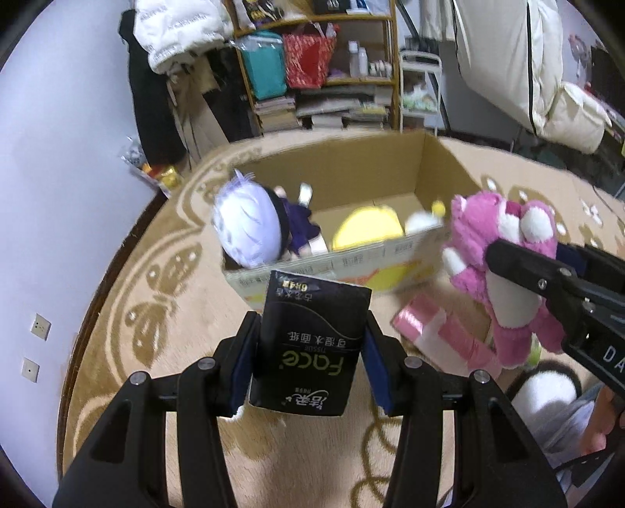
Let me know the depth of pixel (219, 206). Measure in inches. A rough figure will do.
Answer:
Estimated at 6 in.
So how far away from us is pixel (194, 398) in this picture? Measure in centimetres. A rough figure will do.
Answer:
About 6 cm.
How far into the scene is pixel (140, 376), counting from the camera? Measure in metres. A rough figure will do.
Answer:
I'd estimate 0.06 m.
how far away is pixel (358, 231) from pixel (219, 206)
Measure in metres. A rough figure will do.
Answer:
Just about 0.15 m.
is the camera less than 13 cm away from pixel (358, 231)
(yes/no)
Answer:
no
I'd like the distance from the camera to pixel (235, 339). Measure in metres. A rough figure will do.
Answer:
0.09 m from the camera.
